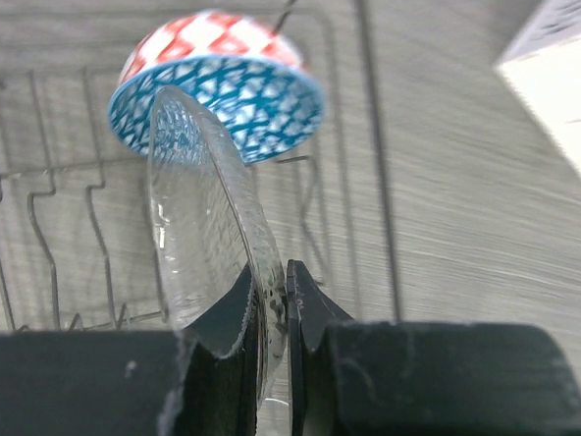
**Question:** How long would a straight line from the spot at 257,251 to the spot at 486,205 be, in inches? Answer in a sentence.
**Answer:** The distance separating the spot at 257,251 and the spot at 486,205 is roughly 12.7 in.

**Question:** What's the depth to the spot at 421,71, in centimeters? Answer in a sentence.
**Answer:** In this image, the depth of the spot at 421,71 is roughly 34.2 cm.

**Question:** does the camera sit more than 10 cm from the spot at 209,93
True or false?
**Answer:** true

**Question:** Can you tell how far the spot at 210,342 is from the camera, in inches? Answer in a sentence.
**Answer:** The spot at 210,342 lies at roughly 2.9 in from the camera.

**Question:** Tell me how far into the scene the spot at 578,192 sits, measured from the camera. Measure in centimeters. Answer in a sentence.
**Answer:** The camera sees the spot at 578,192 at a depth of 40.8 cm.

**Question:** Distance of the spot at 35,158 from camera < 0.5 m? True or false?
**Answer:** true

